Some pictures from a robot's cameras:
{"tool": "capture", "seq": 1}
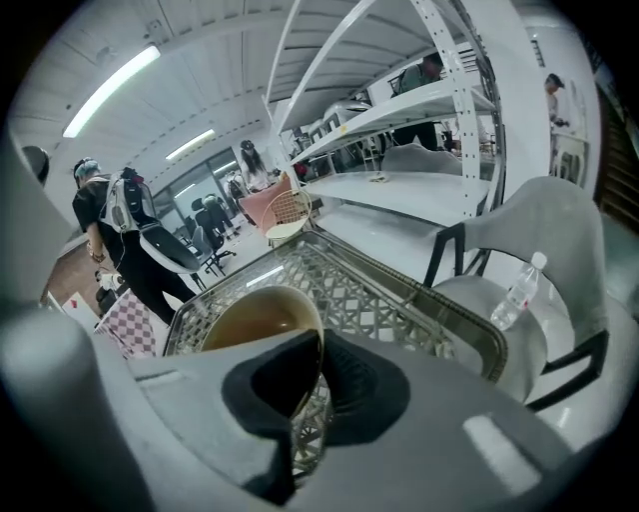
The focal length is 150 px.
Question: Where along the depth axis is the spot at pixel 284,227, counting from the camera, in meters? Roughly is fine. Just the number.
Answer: 1.4

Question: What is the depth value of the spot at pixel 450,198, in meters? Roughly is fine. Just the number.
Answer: 0.5

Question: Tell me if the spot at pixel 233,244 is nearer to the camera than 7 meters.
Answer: yes

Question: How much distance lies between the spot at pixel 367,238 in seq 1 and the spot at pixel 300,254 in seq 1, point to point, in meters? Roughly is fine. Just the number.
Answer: 1.0

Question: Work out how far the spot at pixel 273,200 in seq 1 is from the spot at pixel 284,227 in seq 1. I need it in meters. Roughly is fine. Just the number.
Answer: 0.4

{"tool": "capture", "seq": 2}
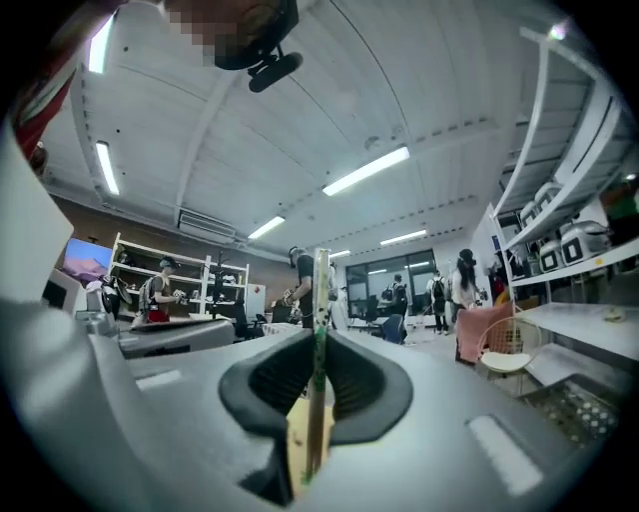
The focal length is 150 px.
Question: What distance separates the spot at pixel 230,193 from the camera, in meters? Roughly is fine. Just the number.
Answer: 2.3

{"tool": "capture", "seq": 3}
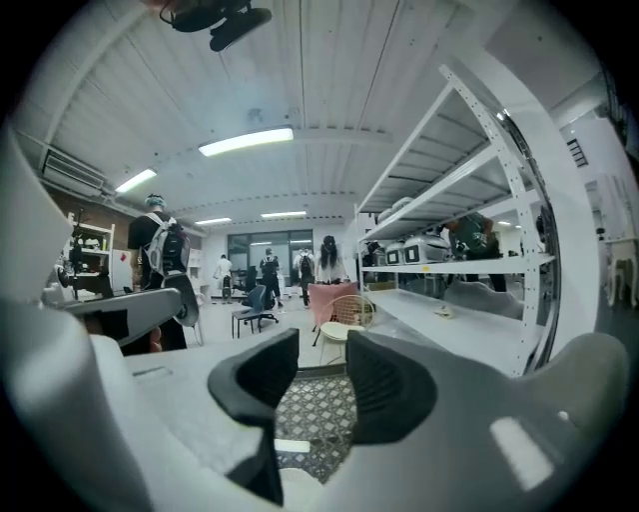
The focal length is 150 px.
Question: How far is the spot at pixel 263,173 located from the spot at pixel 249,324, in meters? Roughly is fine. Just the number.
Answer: 2.9

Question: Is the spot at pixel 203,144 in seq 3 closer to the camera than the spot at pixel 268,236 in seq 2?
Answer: yes

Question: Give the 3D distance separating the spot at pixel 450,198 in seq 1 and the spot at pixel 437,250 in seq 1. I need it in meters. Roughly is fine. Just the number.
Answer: 0.3

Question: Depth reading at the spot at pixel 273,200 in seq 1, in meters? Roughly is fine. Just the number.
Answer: 1.5

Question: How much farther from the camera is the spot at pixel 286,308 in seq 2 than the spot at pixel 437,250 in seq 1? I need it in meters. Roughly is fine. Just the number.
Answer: 2.8

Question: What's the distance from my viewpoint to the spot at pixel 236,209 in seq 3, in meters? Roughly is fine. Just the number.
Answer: 3.8

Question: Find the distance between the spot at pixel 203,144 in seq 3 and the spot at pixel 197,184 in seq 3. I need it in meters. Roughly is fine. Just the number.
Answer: 1.8

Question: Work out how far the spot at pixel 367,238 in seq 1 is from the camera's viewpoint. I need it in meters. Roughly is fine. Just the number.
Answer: 1.3

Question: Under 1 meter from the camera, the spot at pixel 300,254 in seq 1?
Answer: yes

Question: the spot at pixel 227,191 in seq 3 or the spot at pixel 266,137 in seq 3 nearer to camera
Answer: spot at pixel 266,137 in seq 3

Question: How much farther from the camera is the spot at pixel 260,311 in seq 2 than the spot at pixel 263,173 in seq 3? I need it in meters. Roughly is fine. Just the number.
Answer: 1.1

